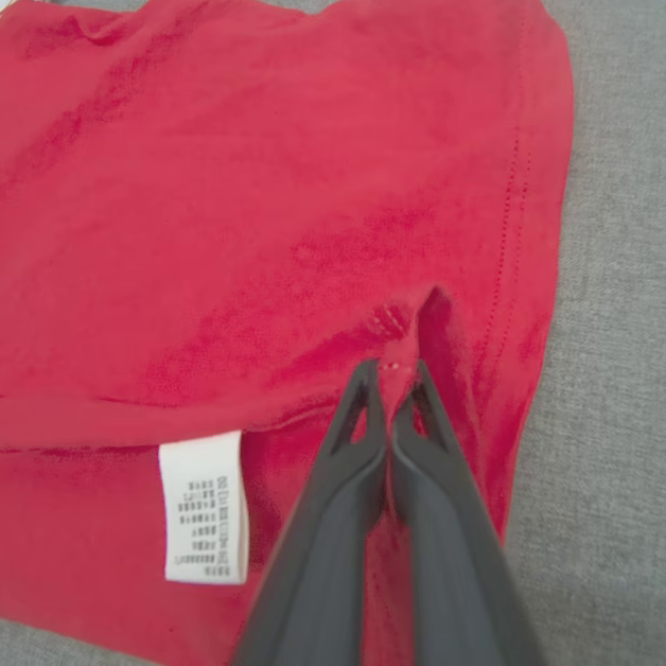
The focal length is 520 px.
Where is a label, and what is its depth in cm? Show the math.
Position in the image: (204, 506)
Edge pixels: (201, 440), (208, 584)
Size in pixels = sqrt((208 - 201)^2 + (584 - 440)^2) = 144 px
Actual size ≈ 3.2 cm
Distance from the camera = focal length * actual size / size in pixels = 520 * 3.2 / 144 = 11.6 cm
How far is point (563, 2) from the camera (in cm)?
20.3
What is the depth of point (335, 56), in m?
0.199
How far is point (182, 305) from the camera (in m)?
0.174
